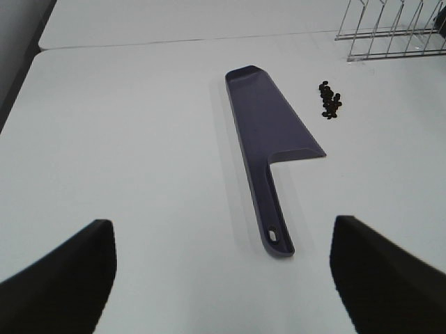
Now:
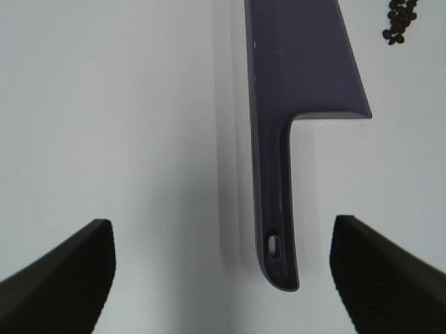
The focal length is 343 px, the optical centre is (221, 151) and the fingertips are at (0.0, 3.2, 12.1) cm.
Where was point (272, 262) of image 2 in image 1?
[274, 245]
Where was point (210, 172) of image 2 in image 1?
[221, 196]
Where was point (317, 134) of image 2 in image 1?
[291, 170]
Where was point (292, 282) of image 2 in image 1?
[289, 251]
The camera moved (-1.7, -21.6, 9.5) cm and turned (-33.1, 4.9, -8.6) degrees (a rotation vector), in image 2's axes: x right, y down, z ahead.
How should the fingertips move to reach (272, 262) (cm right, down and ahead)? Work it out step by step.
Match in image 1: (274, 245)
Lens distortion: small
With the camera's turn undone = (274, 245) rotated by (33.1, -4.9, 8.6) degrees = (245, 47)
Shift in y = 47 - 262 = -215 px
Pixels from centre = 47 - 151 = -104 px
Depth = (focal length × move down - pixels from centre × move ahead) / shift = (343 × (-21.6) - (-104) × 9.5) / (-215) = (-7408.8 - (-988)) / (-215) = -6420.8 / (-215) = 29.9 cm
Right of the camera = (x - centre x) × depth / focal length = (272 - 221) × 29.9 / 343 = 4.4 cm
Down from the camera = (y - centre y) × depth / focal length = (262 - 151) × 29.9 / 343 = 9.7 cm
From the fingertips = (right, down, depth) - fingertips = (4.4, 9.7, 29.9) - (0.0, 3.2, 12.1) = (4.4, 6.5, 17.8) cm
If I closed now, would that point be between the fingertips? no
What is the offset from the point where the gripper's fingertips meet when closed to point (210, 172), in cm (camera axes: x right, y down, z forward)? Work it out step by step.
Match in image 1: (221, 196)
Lens distortion: small
With the camera's turn undone = (221, 196) rotated by (33.1, -4.9, 8.6) degrees = (198, -16)
Shift in y = -16 - 172 = -188 px
Pixels from centre = -16 - 151 = -167 px
Depth = (focal length × move down - pixels from centre × move ahead) / shift = (343 × (-21.6) - (-167) × 9.5) / (-188) = (-7408.8 - (-1586.5)) / (-188) = -5822.3 / (-188) = 31.0 cm
Right of the camera = (x - centre x) × depth / focal length = (210 - 221) × 31.0 / 343 = -1.0 cm
Down from the camera = (y - centre y) × depth / focal length = (172 - 151) × 31.0 / 343 = 1.9 cm
From the fingertips = (right, down, depth) - fingertips = (-1.0, 1.9, 31.0) - (0.0, 3.2, 12.1) = (-1.0, -1.3, 18.9) cm
If I closed now, would that point be between the fingertips? no
